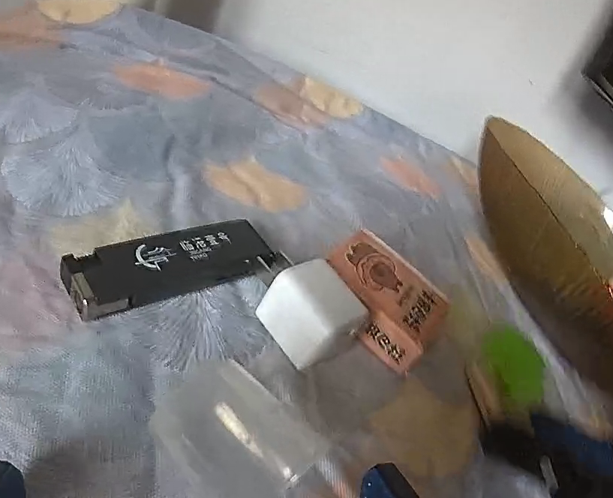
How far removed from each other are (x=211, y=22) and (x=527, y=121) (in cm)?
32.7

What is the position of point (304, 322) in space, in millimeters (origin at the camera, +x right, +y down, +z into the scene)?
(-1, 24, 155)

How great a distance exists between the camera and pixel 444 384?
0.645ft

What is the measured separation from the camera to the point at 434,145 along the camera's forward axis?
41.3cm

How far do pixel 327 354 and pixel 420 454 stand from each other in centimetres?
5.5

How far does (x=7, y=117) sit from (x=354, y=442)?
0.206 meters

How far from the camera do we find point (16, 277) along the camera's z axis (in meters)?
0.134

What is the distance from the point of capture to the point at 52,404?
0.111 metres

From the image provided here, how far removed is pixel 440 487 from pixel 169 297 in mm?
125

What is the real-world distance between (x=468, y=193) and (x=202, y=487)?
330 millimetres

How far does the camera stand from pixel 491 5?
0.359 meters

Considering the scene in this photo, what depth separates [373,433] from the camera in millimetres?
159

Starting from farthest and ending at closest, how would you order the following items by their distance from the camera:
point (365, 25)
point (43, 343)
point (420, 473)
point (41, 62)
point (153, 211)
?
point (365, 25) → point (41, 62) → point (153, 211) → point (420, 473) → point (43, 343)

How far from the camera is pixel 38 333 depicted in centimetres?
12.4

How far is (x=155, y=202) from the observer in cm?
19.3

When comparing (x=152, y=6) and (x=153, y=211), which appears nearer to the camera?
(x=153, y=211)

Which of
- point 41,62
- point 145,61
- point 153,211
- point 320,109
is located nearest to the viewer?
point 153,211

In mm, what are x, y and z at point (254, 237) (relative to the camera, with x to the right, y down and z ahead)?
(-21, -5, 189)

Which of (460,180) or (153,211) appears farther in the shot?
(460,180)

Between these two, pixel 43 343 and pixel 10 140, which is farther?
pixel 10 140

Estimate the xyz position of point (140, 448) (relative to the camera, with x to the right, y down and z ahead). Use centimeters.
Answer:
(-4.6, 5.6, 11.6)

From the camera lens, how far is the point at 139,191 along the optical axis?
0.193 meters

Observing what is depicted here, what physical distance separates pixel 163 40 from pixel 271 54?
0.133 meters
